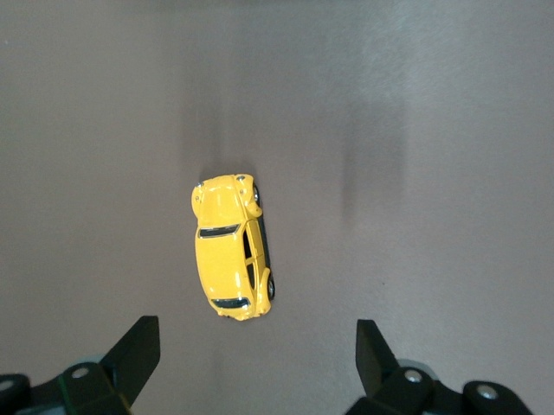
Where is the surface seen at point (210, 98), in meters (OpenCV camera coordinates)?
(-0.052, -0.085, 0.254)

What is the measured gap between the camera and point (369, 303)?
24.1 centimetres

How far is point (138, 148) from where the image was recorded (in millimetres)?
272

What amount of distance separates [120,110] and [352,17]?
0.628ft

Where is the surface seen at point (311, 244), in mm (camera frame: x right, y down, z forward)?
(23, 24, 247)

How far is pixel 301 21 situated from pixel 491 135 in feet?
0.487

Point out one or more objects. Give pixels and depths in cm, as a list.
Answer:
- yellow beetle car [229, 247]: 22.3 cm

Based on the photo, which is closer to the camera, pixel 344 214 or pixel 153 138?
pixel 344 214

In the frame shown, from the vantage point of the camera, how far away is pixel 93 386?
0.100m

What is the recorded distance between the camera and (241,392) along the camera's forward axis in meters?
0.271

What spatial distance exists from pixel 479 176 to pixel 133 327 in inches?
8.59

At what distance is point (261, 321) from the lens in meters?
0.261

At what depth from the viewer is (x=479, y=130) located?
21.4cm

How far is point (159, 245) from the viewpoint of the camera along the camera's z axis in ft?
0.904

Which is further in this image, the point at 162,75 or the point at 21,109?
the point at 21,109

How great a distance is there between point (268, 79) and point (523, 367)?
26.3 centimetres

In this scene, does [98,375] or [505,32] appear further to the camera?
[505,32]

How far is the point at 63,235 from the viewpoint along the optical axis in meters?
0.296
